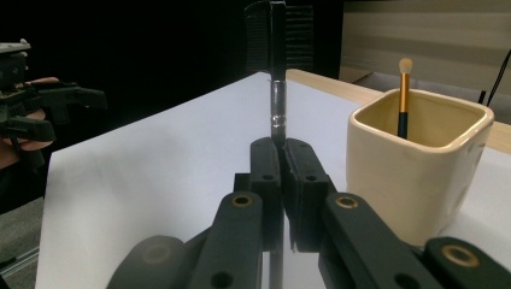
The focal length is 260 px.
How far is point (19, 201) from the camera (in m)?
1.202
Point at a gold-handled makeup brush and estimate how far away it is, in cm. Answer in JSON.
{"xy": [404, 95], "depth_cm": 23.4}
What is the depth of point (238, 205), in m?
0.066
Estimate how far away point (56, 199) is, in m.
0.379
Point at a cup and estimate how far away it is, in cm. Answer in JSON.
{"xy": [416, 163], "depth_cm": 17.8}
